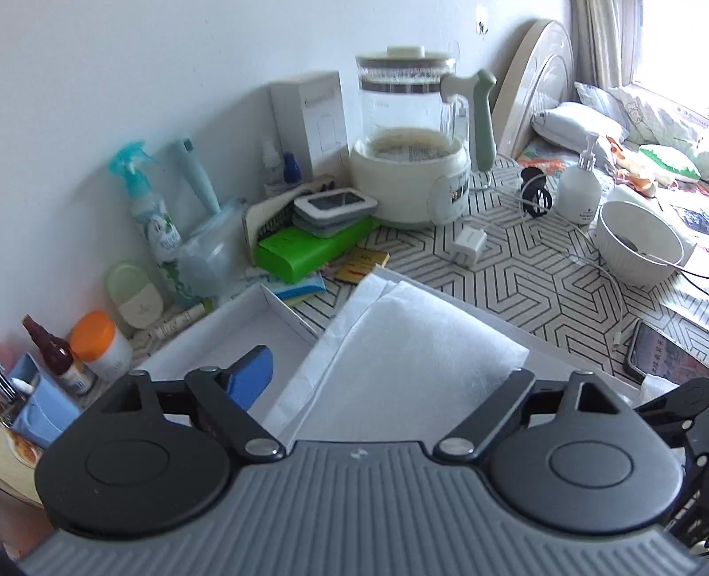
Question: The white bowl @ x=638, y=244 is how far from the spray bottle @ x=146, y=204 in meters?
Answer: 0.639 m

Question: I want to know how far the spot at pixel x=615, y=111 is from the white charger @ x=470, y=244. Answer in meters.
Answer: 1.802 m

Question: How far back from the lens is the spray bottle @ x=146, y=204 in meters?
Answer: 0.300 m

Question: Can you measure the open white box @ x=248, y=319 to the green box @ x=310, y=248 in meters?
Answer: 0.104 m

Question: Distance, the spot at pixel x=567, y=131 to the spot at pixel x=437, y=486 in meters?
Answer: 1.377 m

